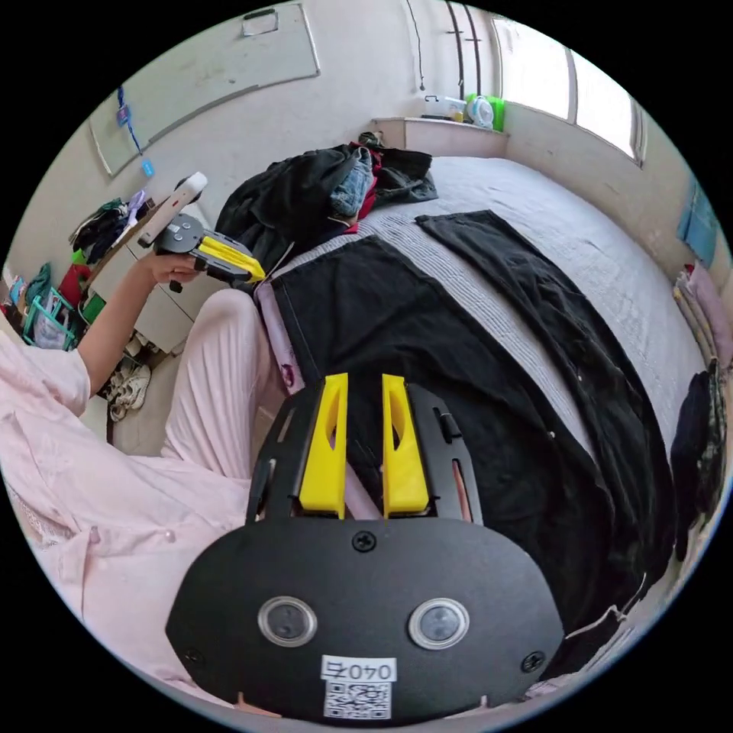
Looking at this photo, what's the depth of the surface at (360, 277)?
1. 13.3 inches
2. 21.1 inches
1
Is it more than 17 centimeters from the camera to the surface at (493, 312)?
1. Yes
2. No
1
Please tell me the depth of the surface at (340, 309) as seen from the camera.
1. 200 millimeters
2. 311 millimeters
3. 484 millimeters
2
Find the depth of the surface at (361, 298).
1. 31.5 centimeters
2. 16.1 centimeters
1
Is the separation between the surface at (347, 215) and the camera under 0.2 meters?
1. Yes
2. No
2
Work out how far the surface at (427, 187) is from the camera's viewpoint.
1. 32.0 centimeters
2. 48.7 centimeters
2
